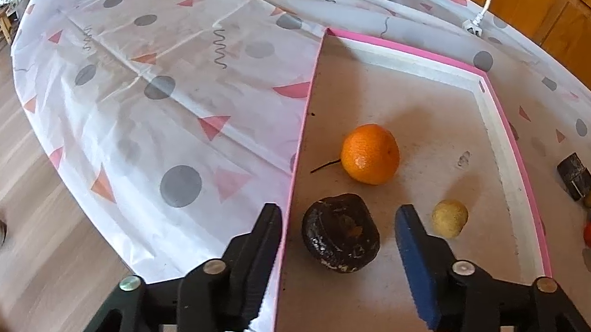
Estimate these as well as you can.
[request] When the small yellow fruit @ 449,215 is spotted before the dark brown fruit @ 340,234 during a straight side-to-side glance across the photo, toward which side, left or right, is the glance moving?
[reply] Left
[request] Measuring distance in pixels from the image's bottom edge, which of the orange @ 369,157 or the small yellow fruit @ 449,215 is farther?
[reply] The orange
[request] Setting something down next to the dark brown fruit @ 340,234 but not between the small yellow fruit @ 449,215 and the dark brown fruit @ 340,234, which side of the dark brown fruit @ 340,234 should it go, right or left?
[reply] Left
